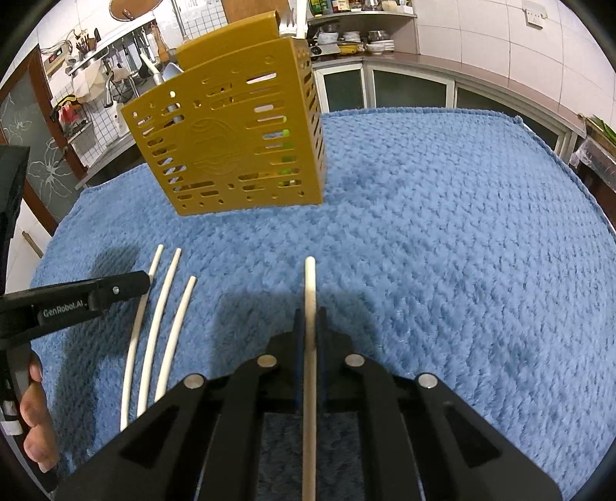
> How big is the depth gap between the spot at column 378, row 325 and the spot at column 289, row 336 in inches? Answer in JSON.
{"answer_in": 1.1}
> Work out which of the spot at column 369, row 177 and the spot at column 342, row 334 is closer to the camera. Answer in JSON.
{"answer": "spot at column 342, row 334"}
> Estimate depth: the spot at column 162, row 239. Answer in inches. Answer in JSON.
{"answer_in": 7.9}
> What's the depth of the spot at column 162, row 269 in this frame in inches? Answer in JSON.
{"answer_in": 6.9}
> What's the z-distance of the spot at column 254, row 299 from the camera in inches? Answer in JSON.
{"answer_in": 5.7}
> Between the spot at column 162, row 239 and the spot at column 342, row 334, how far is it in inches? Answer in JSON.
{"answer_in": 7.7}
